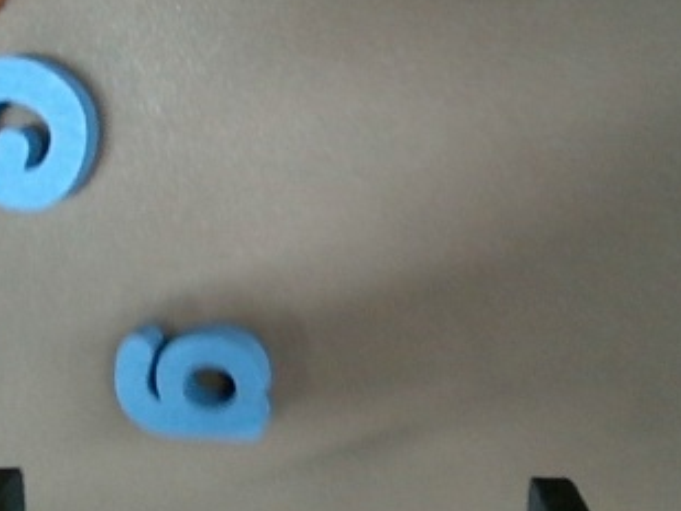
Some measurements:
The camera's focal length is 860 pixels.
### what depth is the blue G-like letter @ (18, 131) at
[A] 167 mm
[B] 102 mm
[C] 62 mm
[A] 167 mm

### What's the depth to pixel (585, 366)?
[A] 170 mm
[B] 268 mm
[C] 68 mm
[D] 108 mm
[A] 170 mm

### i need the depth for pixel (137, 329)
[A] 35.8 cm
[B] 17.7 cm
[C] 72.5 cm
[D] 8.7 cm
[B] 17.7 cm

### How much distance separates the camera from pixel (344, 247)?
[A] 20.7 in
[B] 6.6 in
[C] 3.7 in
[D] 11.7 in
[B] 6.6 in

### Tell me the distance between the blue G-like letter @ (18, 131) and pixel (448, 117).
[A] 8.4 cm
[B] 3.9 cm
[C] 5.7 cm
[A] 8.4 cm

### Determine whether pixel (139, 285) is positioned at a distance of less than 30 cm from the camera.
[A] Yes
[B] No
[A] Yes

